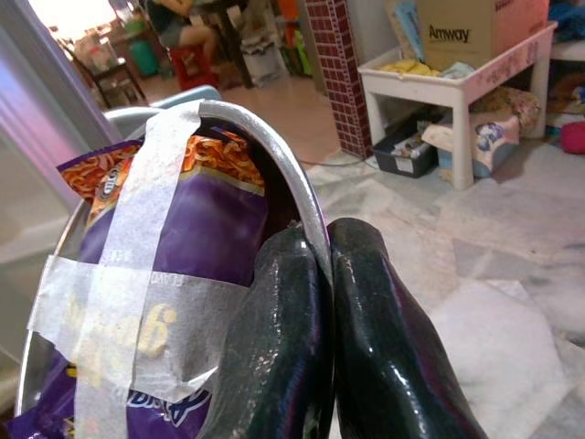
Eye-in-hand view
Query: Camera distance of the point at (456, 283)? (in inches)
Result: From the lens, the point at (456, 283) is about 39.3 in away.
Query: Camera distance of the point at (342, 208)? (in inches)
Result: From the lens, the point at (342, 208) is about 55.3 in away.
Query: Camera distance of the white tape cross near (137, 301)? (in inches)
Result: From the lens, the white tape cross near (137, 301) is about 4.3 in away.
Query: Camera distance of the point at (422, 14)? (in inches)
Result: From the lens, the point at (422, 14) is about 48.1 in away.
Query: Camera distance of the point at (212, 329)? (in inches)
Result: From the lens, the point at (212, 329) is about 4.1 in away.
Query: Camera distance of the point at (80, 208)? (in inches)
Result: From the lens, the point at (80, 208) is about 6.7 in away.
